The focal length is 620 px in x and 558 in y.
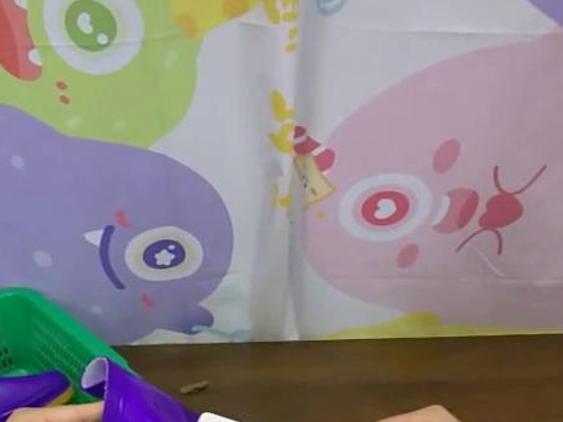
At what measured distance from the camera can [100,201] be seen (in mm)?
601

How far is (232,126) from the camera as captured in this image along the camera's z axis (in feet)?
1.94

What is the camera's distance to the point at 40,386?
0.57 metres

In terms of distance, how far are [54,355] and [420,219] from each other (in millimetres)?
414

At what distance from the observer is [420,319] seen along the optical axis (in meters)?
0.77

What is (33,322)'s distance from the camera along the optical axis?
0.64m

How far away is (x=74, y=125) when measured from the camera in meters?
0.55

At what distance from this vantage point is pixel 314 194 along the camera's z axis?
0.64 metres

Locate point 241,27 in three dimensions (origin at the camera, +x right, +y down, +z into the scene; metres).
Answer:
(-0.035, -0.165, 0.547)

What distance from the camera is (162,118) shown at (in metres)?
0.56

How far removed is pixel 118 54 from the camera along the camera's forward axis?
1.703 ft

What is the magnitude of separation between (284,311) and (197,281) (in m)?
0.12

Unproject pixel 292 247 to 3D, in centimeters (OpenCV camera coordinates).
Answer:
(1.2, 4.5, 70.2)

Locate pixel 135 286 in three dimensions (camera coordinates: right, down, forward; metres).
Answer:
(-0.163, 0.092, 0.680)
